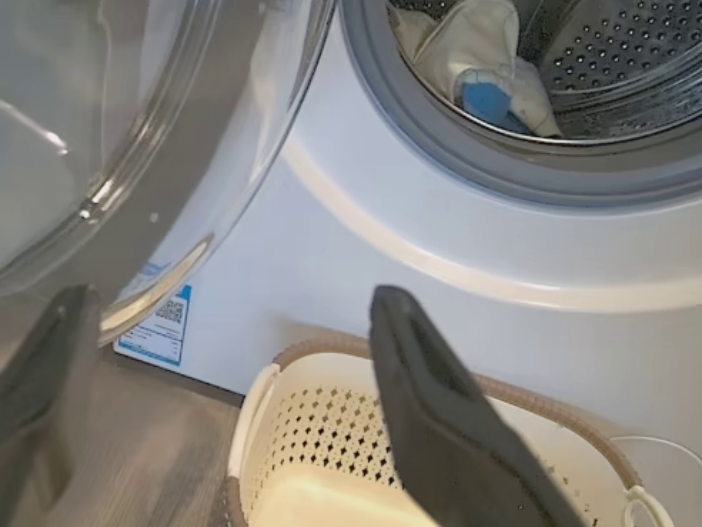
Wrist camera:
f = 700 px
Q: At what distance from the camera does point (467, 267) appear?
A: Point (467, 267) sits about 56.0 centimeters away.
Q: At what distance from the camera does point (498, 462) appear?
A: Point (498, 462) sits about 7.4 centimeters away.
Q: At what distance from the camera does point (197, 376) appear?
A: Point (197, 376) sits about 68.2 centimeters away.
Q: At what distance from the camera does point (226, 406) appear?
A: Point (226, 406) sits about 69.9 centimeters away.
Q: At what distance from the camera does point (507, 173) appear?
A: Point (507, 173) sits about 51.4 centimeters away.
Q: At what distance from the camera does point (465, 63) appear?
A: Point (465, 63) sits about 56.2 centimeters away.
